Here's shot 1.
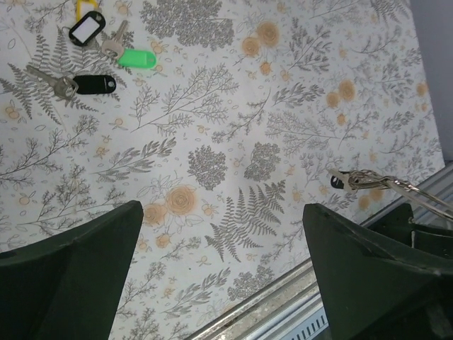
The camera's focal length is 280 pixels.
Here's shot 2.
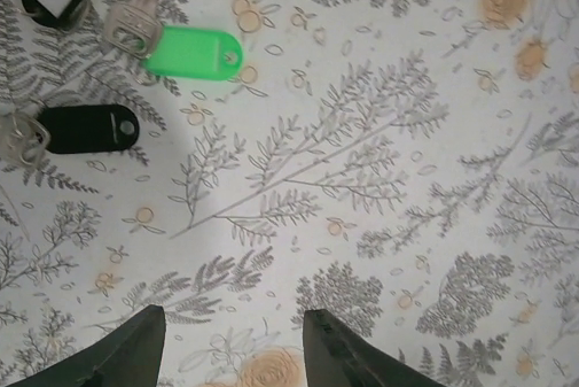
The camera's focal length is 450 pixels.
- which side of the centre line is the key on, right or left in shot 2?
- Left.
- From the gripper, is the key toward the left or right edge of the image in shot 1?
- Left.
